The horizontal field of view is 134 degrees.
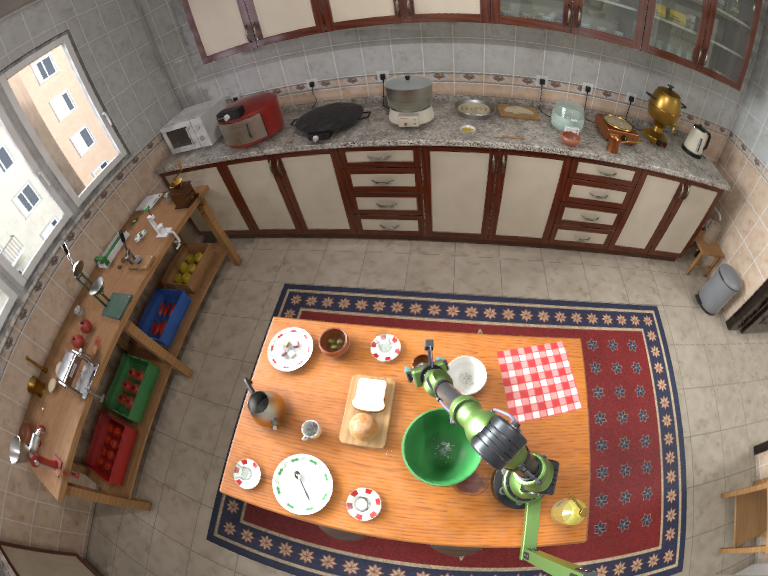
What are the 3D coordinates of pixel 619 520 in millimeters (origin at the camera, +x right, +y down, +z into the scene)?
(1263, 1247, 1127)

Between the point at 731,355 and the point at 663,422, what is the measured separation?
1001 mm

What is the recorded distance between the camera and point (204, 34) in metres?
1.43

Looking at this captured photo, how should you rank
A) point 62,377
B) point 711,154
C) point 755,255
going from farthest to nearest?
1. point 711,154
2. point 755,255
3. point 62,377

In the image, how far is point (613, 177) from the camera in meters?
1.60

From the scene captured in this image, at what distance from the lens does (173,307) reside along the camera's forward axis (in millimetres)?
2048

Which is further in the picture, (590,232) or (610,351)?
(590,232)

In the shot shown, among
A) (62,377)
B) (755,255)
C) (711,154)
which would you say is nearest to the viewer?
(62,377)

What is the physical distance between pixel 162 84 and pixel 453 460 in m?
3.20

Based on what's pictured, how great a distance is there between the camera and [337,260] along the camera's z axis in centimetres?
244.3

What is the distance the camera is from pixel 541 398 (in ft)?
3.12

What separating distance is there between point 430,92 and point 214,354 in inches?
86.66

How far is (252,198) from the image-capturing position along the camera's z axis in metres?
2.28

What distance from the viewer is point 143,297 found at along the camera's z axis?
84.07 inches

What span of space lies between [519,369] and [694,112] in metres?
2.51

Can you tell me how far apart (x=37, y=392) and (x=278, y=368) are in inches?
63.85

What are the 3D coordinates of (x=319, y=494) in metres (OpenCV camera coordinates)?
(-0.196, 0.628, 0.853)

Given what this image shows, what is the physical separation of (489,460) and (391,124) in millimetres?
1887

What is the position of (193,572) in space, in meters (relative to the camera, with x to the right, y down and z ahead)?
(-1.120, 1.673, 1.182)

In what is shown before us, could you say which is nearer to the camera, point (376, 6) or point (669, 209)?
point (376, 6)

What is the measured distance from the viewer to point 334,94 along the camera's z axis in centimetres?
208.2

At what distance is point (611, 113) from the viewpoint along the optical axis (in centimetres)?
172.0

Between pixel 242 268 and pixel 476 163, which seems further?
pixel 242 268
